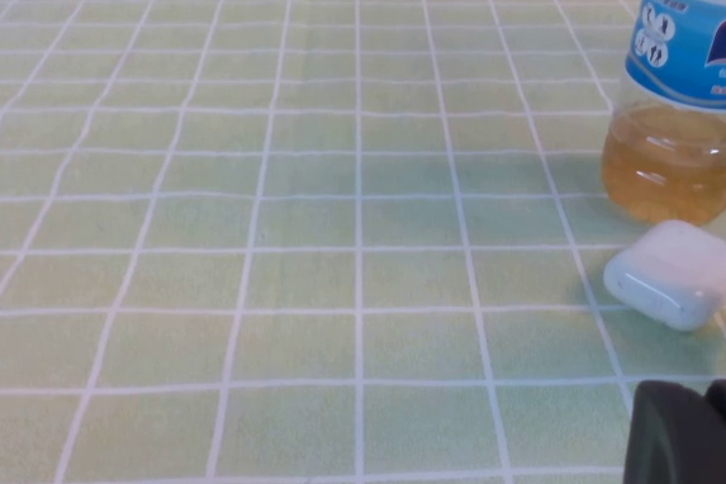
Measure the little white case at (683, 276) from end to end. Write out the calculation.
Actual size: about 4.1 cm
Opposite edges: (629, 247), (725, 299)
Apparent size = sqrt((725 - 629)^2 + (299 - 247)^2) = 109 px
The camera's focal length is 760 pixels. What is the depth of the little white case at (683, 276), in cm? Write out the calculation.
Distance = focal length * actual size / apparent size = 760 * 4.1 / 109 = 28.6 cm
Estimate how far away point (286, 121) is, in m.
0.42
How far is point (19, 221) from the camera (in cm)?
34.7
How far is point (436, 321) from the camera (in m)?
0.31
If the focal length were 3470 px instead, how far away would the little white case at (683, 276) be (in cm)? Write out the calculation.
Distance = focal length * actual size / apparent size = 3470 * 4.1 / 109 = 130.5 cm
